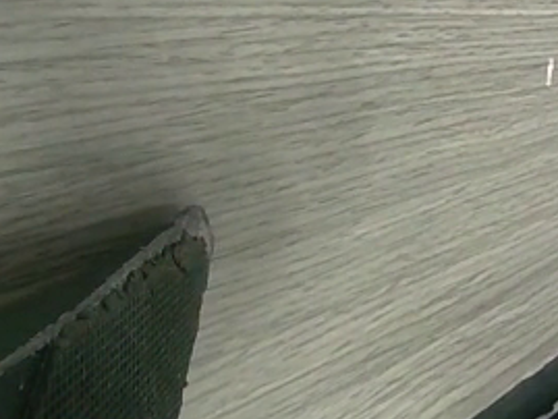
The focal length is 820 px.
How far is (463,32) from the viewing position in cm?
20.6

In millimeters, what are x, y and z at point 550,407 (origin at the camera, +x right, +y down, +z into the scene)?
(95, 70, 281)

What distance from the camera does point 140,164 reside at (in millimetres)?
146

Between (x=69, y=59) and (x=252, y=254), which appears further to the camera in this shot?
(x=252, y=254)

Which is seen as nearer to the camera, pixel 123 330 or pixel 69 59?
pixel 123 330

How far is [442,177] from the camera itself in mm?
208

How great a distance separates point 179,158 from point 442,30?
84 mm

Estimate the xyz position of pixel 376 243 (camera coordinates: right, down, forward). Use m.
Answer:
(0.023, 0.008, 0.193)

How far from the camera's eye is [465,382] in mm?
228

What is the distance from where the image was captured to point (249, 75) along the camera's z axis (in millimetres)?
160

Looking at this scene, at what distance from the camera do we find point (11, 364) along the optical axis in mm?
87

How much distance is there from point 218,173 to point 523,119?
0.11m

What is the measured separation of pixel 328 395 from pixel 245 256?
0.04 meters

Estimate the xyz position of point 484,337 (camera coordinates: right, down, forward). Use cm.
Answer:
(5.9, 3.7, 23.2)

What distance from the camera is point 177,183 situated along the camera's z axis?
0.499 feet

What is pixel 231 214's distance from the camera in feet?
0.53

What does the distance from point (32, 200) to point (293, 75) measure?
0.06m

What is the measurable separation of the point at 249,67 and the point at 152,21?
2.3cm

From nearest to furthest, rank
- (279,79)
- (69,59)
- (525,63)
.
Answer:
(69,59) → (279,79) → (525,63)

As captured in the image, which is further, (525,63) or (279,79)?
(525,63)

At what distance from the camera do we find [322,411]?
0.615 ft

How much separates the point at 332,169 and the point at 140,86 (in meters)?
0.05

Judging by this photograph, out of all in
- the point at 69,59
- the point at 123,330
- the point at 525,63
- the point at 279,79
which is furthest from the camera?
the point at 525,63
